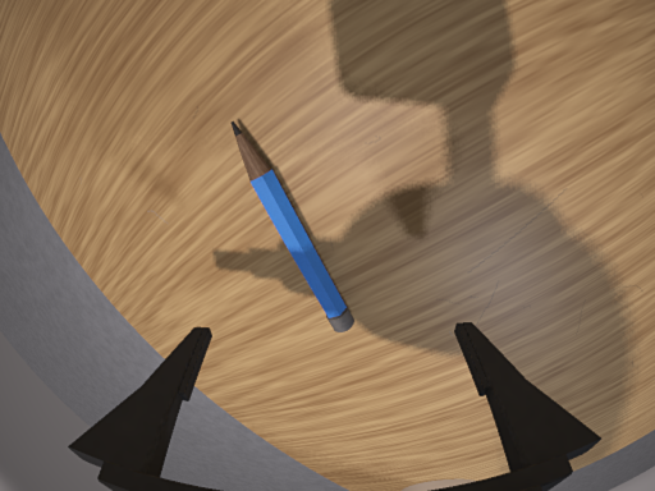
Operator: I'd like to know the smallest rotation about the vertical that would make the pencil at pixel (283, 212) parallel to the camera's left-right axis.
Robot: about 64°
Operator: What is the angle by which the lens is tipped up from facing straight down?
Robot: about 30°
